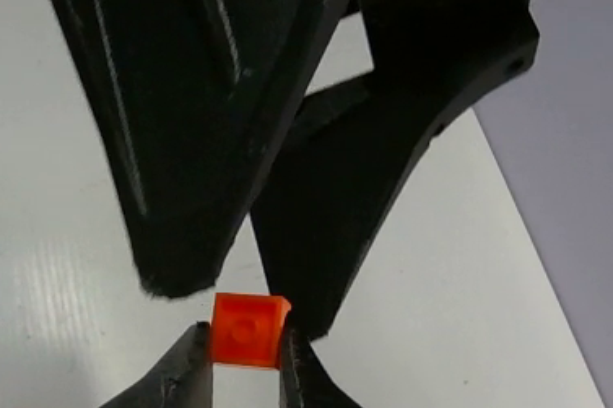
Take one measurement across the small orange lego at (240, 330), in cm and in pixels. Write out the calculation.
True span ≈ 1.5 cm
Endpoints: (211, 328), (282, 333)
Span in pixels = √((282 - 211)² + (333 - 328)²) = 71 px
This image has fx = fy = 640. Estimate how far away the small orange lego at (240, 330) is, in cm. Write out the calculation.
Distance = focal length · true span / span in pixels = 640 · 1.5 / 71 = 13.5 cm
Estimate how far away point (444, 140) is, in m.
0.658
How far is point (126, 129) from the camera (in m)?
0.106
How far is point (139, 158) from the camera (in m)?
0.105
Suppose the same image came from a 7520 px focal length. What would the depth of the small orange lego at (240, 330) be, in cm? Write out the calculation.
Distance = focal length · true span / span in pixels = 7520 · 1.5 / 71 = 158.9 cm
